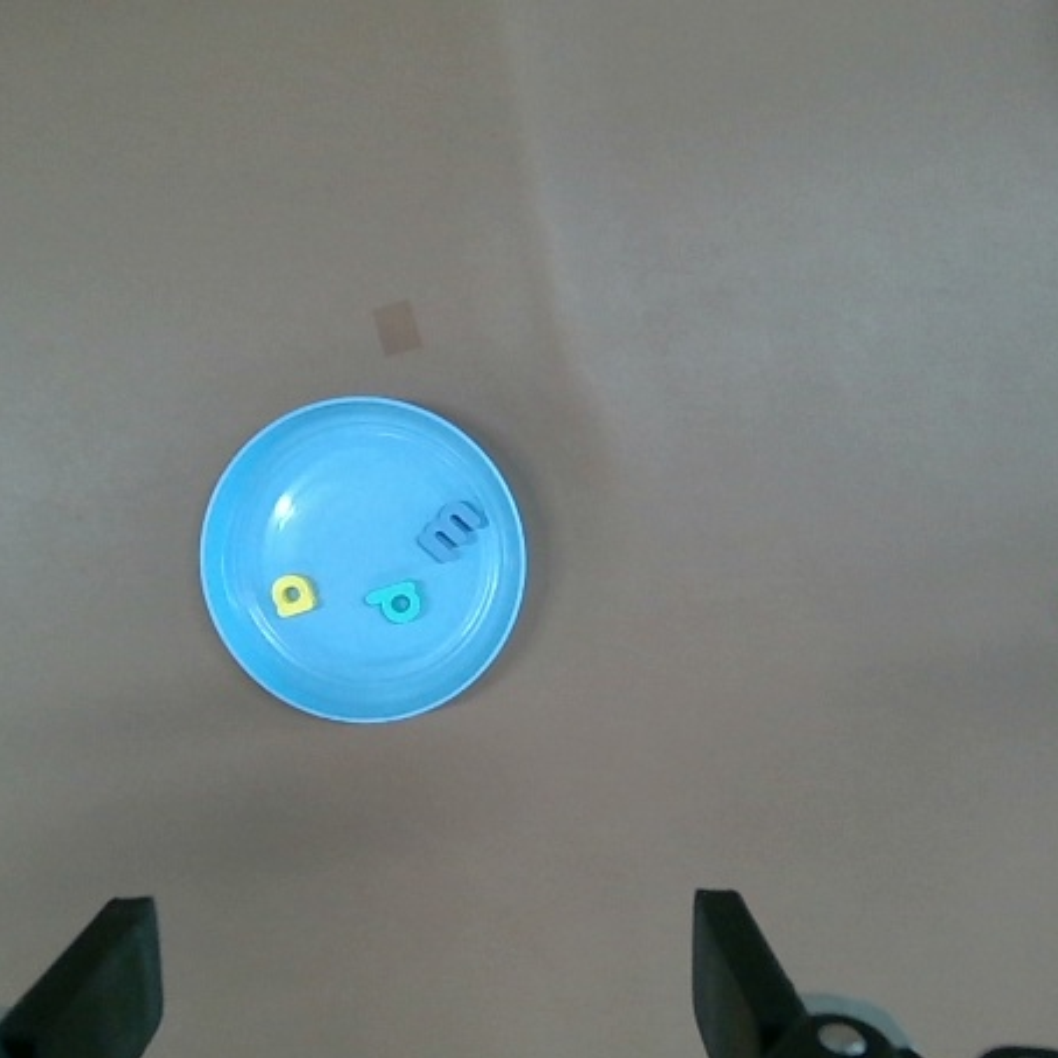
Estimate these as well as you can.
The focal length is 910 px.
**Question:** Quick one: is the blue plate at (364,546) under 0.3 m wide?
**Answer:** Yes

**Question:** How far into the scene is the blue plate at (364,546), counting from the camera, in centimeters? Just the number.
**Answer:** 56.6

